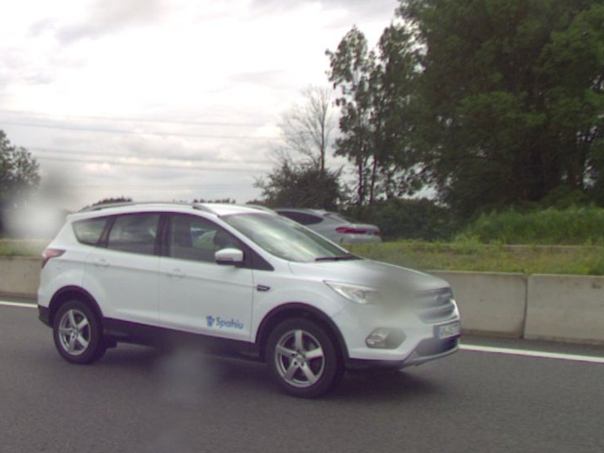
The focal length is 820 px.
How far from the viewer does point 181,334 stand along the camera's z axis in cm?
815

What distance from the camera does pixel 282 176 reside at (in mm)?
71773

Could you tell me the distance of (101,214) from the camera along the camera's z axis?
33.2 ft

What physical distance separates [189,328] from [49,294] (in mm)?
1652

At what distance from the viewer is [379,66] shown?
64303mm

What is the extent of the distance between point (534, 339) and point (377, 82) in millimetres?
57398

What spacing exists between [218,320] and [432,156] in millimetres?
67471

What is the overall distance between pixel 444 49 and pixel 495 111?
9844 millimetres

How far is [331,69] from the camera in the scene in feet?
215

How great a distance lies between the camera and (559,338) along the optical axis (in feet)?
36.0

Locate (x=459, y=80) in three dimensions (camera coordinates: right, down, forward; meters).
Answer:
(13.89, -13.15, 81.52)

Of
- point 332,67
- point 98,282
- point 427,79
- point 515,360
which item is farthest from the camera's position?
point 427,79

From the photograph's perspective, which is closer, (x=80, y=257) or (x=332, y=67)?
(x=80, y=257)

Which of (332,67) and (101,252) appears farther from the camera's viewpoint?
(332,67)

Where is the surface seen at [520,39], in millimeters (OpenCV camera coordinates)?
(16270, -14178, 69399)

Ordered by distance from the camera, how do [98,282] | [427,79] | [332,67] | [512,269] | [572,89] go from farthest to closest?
[572,89] → [427,79] → [332,67] → [512,269] → [98,282]

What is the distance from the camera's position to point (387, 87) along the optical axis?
217 feet

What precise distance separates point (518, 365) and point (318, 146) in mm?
60924

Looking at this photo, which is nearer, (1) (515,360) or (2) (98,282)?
(2) (98,282)

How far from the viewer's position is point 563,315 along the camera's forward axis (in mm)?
11086

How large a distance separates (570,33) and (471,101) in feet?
26.4

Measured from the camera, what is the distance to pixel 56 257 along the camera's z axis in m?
8.57

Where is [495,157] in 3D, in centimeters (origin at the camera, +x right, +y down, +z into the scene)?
(1660, -604, 7972)
